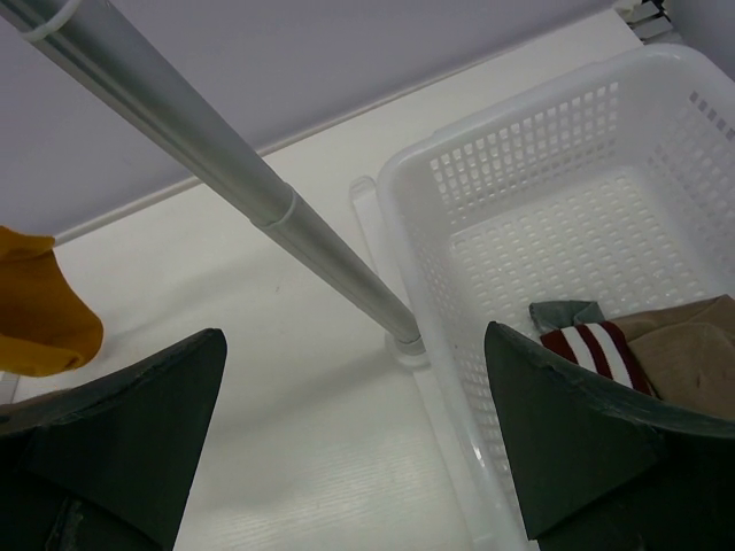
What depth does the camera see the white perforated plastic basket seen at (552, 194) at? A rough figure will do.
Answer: 43 cm
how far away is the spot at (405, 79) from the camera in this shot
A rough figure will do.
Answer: 55 cm
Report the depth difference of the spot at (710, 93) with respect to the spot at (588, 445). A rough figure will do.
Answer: 24 cm
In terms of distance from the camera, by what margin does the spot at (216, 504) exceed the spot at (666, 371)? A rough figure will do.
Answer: 9 cm
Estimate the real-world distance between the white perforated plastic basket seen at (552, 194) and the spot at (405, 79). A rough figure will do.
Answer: 24 cm
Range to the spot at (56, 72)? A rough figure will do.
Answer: 45 cm
